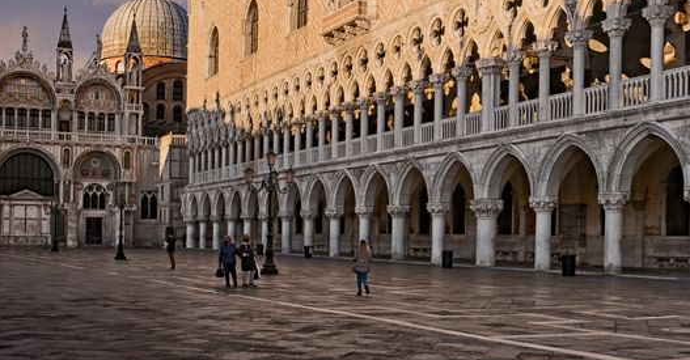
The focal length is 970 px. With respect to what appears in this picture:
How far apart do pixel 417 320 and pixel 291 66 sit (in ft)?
122

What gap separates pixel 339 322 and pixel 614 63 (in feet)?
53.4

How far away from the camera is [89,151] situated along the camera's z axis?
245 ft

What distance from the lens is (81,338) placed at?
35.9 feet

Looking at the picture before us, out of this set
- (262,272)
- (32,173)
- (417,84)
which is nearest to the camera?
(262,272)

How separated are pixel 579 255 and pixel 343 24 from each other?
14205mm

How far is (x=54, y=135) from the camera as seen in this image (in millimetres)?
73314

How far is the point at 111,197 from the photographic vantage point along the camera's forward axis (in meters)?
75.1

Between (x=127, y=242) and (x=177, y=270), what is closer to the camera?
(x=177, y=270)

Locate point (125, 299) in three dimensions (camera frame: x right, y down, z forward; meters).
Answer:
(-3.92, 2.12, 17.17)

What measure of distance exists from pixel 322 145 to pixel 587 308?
97.4ft

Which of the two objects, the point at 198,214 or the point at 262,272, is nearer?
the point at 262,272

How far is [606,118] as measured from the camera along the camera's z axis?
88.6 feet

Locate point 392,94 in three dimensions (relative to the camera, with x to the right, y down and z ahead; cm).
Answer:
(190, -346, 3945)

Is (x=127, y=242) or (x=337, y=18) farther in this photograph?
(x=127, y=242)

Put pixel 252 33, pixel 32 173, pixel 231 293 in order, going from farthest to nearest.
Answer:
pixel 32 173 → pixel 252 33 → pixel 231 293

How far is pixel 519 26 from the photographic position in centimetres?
3083

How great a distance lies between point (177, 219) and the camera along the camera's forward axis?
7510 cm

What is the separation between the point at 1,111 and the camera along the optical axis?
72.4m

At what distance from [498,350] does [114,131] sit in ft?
227

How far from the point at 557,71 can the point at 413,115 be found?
6411mm

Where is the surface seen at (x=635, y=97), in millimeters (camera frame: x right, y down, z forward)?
(7791, -2237, 26609)

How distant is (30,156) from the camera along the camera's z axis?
7297 centimetres
